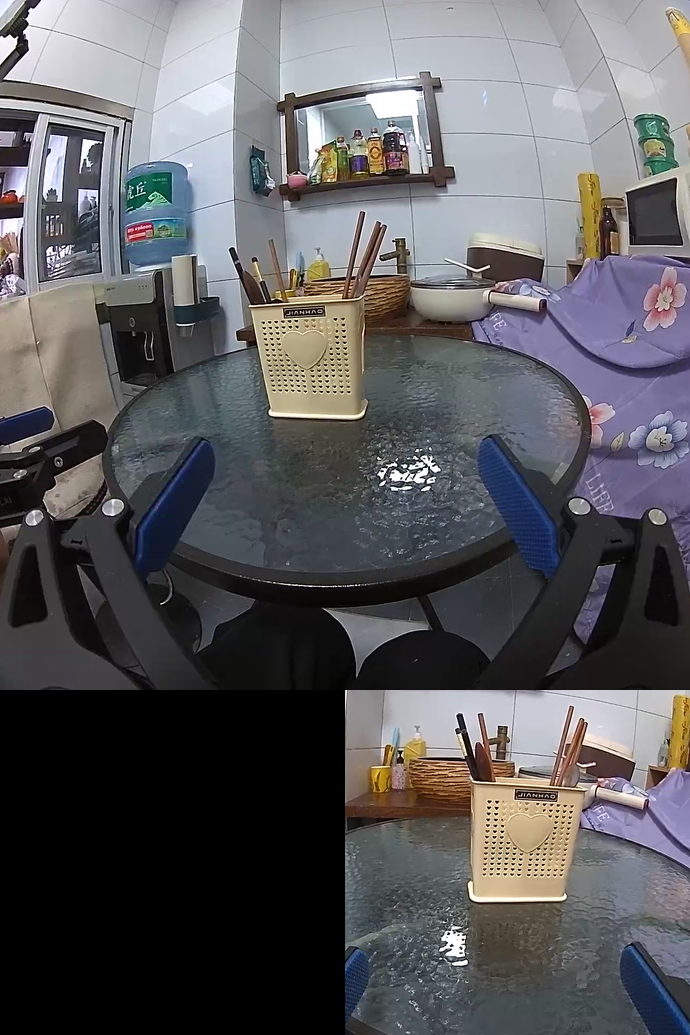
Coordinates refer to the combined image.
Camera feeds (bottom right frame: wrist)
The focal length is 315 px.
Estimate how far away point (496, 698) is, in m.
1.28
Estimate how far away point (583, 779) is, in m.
0.97
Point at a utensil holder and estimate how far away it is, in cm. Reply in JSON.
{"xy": [524, 840], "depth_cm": 38.7}
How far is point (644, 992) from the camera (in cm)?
8.8
